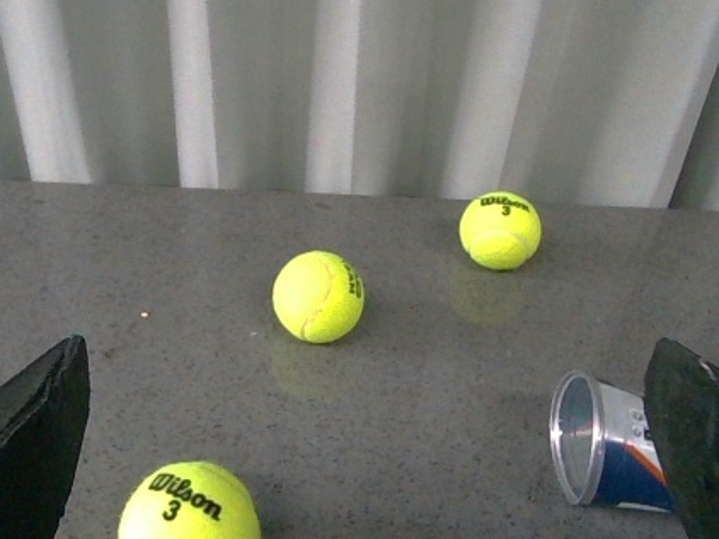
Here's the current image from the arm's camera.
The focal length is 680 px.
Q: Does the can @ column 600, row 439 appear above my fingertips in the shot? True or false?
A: False.
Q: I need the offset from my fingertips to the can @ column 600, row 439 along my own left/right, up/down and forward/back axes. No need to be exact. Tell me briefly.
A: Head 152 millimeters to the right, 210 millimeters down and 177 millimeters forward.
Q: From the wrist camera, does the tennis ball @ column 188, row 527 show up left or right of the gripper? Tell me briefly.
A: Confirmed: left.
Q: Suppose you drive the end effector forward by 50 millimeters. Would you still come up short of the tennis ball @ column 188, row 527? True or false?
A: true
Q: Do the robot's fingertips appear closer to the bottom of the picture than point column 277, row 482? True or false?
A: False.
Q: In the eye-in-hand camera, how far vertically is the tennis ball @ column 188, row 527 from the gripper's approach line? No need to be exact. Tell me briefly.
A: It's 205 millimeters down.
